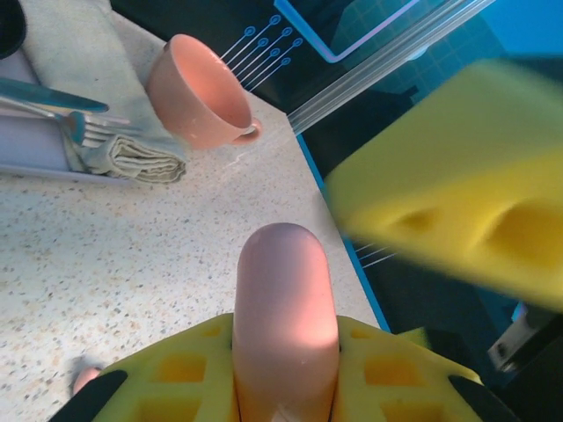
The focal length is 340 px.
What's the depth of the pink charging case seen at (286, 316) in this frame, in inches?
2.4

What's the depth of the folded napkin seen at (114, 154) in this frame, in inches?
10.0

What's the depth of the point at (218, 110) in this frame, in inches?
16.2

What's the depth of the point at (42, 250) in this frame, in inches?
8.7

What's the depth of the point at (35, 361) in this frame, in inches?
7.5

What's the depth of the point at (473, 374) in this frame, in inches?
2.4

